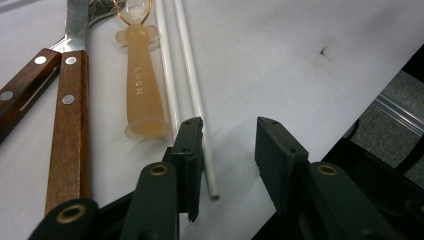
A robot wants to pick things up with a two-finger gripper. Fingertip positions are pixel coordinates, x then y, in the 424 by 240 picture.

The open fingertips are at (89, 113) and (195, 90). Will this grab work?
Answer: Yes

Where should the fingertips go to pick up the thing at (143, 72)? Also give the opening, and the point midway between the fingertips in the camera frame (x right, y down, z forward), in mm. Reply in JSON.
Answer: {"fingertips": [[108, 85], [174, 74]], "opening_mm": 38, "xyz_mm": [-41, -24, 128]}

